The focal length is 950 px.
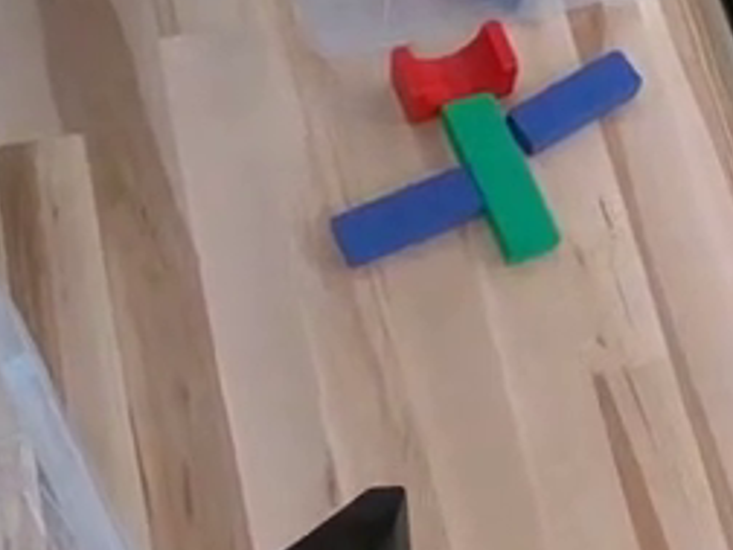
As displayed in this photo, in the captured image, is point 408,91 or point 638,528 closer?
point 638,528

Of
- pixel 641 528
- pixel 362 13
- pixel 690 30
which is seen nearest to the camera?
pixel 641 528

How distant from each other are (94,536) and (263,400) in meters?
0.170

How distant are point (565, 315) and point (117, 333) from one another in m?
0.220

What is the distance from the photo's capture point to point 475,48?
51.3 cm

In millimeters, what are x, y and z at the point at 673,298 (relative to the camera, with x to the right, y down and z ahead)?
(162, 12, 483)

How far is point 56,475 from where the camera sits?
12.03 inches

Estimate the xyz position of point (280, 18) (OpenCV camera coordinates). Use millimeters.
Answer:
(-43, -137, 539)

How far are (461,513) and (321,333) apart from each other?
0.112m

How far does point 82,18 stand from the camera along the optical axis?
0.537 meters

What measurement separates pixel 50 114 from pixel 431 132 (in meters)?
0.193

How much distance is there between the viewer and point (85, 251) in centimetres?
49.1

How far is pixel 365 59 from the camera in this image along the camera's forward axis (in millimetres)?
530

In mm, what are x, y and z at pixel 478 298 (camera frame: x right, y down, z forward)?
(59, 12, 483)

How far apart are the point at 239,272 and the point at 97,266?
0.223 feet

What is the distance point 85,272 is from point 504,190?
210 mm

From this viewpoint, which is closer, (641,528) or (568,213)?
(641,528)

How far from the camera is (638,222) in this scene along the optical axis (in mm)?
498

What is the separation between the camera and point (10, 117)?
0.516 meters

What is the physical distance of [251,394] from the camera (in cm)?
46.6

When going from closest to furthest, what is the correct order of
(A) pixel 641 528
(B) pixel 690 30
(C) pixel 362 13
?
(A) pixel 641 528
(C) pixel 362 13
(B) pixel 690 30

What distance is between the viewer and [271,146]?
51.2cm

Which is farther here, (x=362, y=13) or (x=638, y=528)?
(x=362, y=13)
